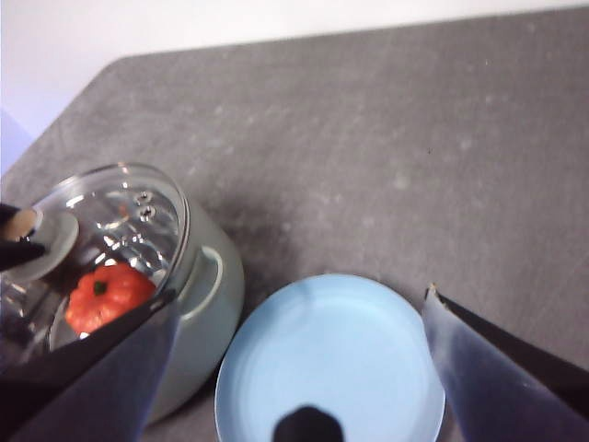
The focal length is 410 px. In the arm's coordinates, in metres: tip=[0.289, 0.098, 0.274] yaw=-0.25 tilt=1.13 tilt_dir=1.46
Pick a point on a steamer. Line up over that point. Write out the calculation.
Steamer: at (207, 305)
Going straight down, the gripper lands: below the image
Gap right in the image ≈ -0.112 m
Gap up in the image ≈ 0.095 m
Image right, in the arm's axes = (cos(yaw), sin(yaw)) = (cos(-0.25), sin(-0.25)) = (0.969, -0.247)
Image up, in the arm's axes = (-sin(yaw), cos(yaw)) = (0.247, 0.969)
Move = gap right × image right + gap up × image up = -0.112 × (0.969, -0.247) + 0.095 × (0.247, 0.969) = (-0.085, 0.120) m
New position = tip + move = (0.289, 0.098) + (-0.085, 0.120) = (0.204, 0.218) m
Distance to move = √((-0.085)² + 0.120²) = 0.147 m
Lined up before the move (within 0.02 m)? 0.147 ≥ 0.02, so no
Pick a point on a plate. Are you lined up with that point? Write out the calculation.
Plate: at (331, 359)
Going straight down, the gripper lands: below the image
Gap right in the image ≈ -0.040 m
Gap up in the image ≈ 0.093 m
Image right, in the arm's axes = (cos(yaw), sin(yaw)) = (cos(-0.25), sin(-0.25)) = (0.969, -0.247)
Image up, in the arm's axes = (-sin(yaw), cos(yaw)) = (0.247, 0.969)
Move = gap right × image right + gap up × image up = -0.040 × (0.969, -0.247) + 0.093 × (0.247, 0.969) = (-0.016, 0.100) m
New position = tip + move = (0.289, 0.098) + (-0.016, 0.100) = (0.273, 0.198) m
Distance to move = √((-0.016)² + 0.100²) = 0.101 m
Lined up (within 0.02 m)? 0.101 ≥ 0.02, so no
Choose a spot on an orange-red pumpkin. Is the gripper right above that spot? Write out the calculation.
Orange-red pumpkin: at (106, 296)
Going straight down, the gripper lands: below the image
Gap right in the image ≈ -0.229 m
Gap up in the image ≈ 0.133 m
Image right, in the arm's axes = (cos(yaw), sin(yaw)) = (cos(-0.25), sin(-0.25)) = (0.969, -0.247)
Image up, in the arm's axes = (-sin(yaw), cos(yaw)) = (0.247, 0.969)
Move = gap right × image right + gap up × image up = -0.229 × (0.969, -0.247) + 0.133 × (0.247, 0.969) = (-0.189, 0.185) m
New position = tip + move = (0.289, 0.098) + (-0.189, 0.185) = (0.100, 0.283) m
Distance to move = √((-0.189)² + 0.185²) = 0.264 m
Lined up (within 0.02 m)? 0.264 ≥ 0.02, so no
